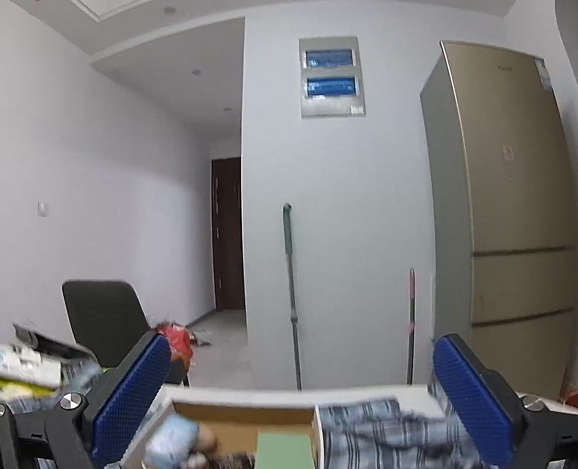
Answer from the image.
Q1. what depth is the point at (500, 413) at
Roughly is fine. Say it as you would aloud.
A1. six centimetres

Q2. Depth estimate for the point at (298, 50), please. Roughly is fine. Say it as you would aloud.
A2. one hundred fifty-two centimetres

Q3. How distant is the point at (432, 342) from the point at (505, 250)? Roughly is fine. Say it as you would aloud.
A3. seventy centimetres

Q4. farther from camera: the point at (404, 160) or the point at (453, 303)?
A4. the point at (404, 160)

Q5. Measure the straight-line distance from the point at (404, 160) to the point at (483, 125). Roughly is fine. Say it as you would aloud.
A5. fifty-four centimetres

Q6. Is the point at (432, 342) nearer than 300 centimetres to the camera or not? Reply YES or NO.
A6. YES

